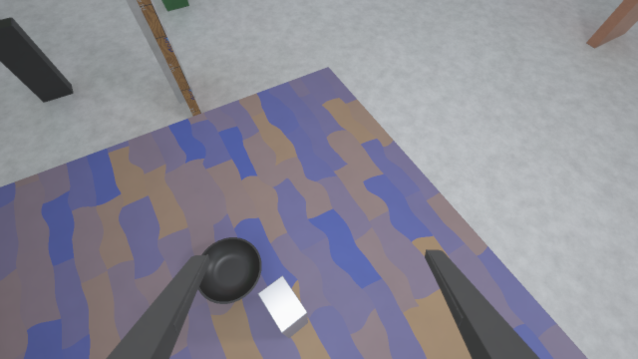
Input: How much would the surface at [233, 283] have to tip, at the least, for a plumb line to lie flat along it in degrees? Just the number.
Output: 88
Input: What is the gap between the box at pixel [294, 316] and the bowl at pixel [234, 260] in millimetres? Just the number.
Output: 33
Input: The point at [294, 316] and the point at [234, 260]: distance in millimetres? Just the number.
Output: 181
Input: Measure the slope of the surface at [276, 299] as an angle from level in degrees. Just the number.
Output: 0
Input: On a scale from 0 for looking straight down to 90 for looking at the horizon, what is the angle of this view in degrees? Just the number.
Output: 31
